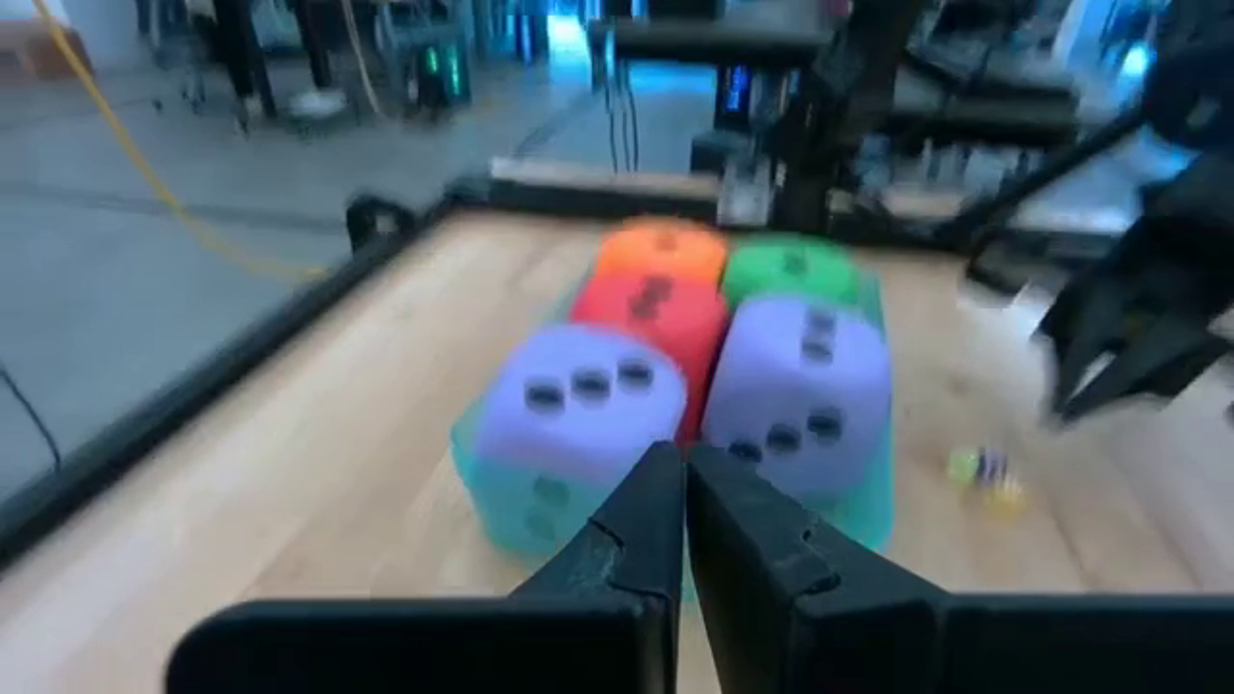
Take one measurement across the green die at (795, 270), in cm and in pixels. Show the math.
Real size ≈ 8.3 cm
Edge pixels: (725, 272), (858, 270)
Size in the image = √((858 - 725)² + (272 - 270)²) = 133 px
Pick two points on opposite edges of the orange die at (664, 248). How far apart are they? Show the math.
Real size ≈ 8.0 cm
Edge pixels: (602, 243), (725, 254)
Size in the image = √((725 - 602)² + (254 - 243)²) = 123 px
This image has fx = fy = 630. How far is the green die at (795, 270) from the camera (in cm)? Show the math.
Depth = focal length · real size / size in the image = 630 · 8.3 / 133 = 39.3 cm
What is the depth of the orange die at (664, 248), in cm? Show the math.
Depth = focal length · real size / size in the image = 630 · 8.0 / 123 = 41.0 cm
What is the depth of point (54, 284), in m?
2.291
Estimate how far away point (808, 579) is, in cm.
6.1
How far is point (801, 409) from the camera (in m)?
0.292
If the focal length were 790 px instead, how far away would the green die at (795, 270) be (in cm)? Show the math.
Depth = focal length · real size / size in the image = 790 · 8.3 / 133 = 49.3 cm
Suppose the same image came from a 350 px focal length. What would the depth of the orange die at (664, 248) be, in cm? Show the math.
Depth = focal length · real size / size in the image = 350 · 8.0 / 123 = 22.8 cm
